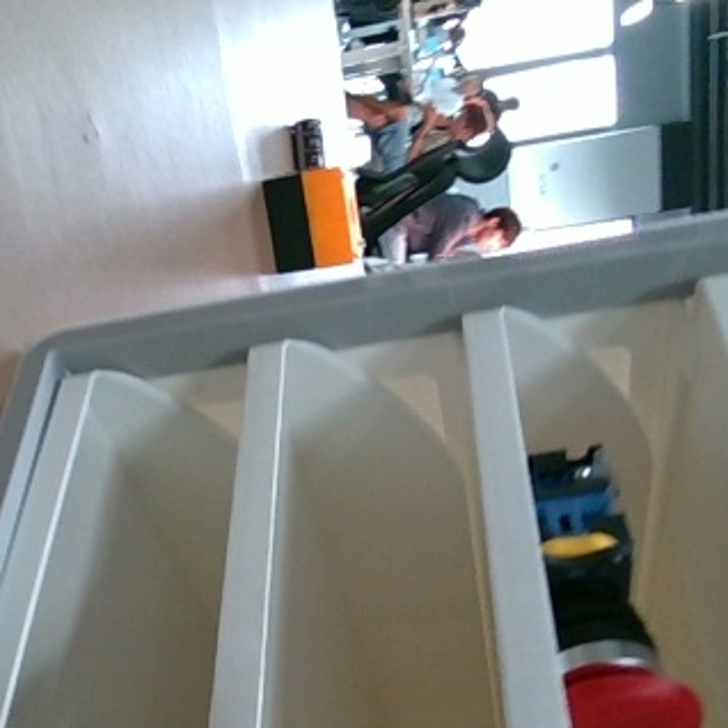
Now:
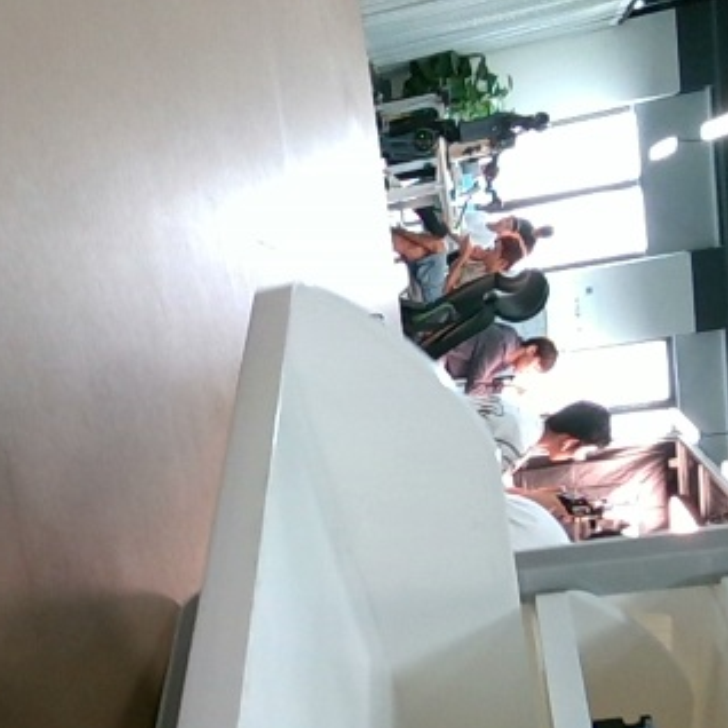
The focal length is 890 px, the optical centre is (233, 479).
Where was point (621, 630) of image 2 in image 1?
[568, 366]
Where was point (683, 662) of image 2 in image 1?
[643, 407]
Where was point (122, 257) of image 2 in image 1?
out of view
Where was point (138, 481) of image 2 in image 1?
out of view
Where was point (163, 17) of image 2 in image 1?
out of view
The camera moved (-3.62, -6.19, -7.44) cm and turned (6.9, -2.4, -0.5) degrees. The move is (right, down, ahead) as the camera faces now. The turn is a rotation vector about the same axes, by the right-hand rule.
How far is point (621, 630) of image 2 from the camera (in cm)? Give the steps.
In image 1: (568, 366)
Lens distortion: small
Corrected for the turn = (568, 366) rotated by (-6.9, 2.4, 0.5) degrees = (609, 476)
Disparity in y = 476 - 630 = -154 px
Pixels from centre = 476 - 479 = -3 px
Depth = (focal length · move down - pixels from centre · move ahead) / disparity = (890 · (-6.19) - (-3) · (-7.44)) / (-154) = (-5509.1 - 22.32) / (-154) = -5531.42 / (-154) = 35.9 cm
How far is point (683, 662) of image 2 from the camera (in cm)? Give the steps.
In image 1: (643, 407)
Lens distortion: small
Corrected for the turn = (643, 407) rotated by (-6.9, 2.4, 0.5) degrees = (688, 518)
Disparity in y = 518 - 662 = -144 px
Pixels from centre = 518 - 479 = 39 px
Depth = (focal length · move down - pixels from centre · move ahead) / disparity = (890 · (-6.19) - 39 · (-7.44)) / (-144) = (-5509.1 - (-290.16)) / (-144) = -5218.94 / (-144) = 36.2 cm
